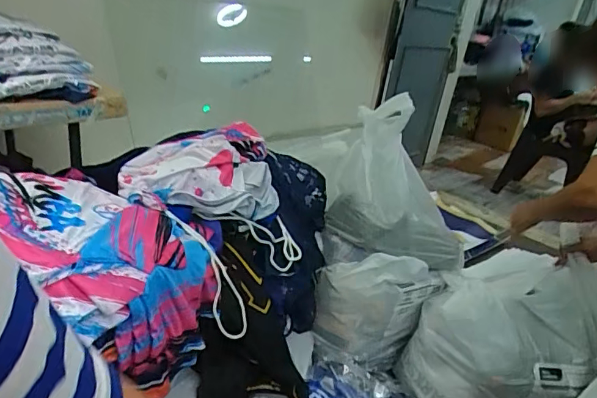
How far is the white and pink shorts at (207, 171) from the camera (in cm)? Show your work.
Edges: (118, 186), (267, 151)
Actual size ≈ 35.7 cm
Size in pixels = √((267 − 118)² + (186 − 151)²) = 153 px
Focal length ≈ 480 px
Distance = focal length × actual size / size in pixels = 480 × 35.7 / 153 = 112.0 cm
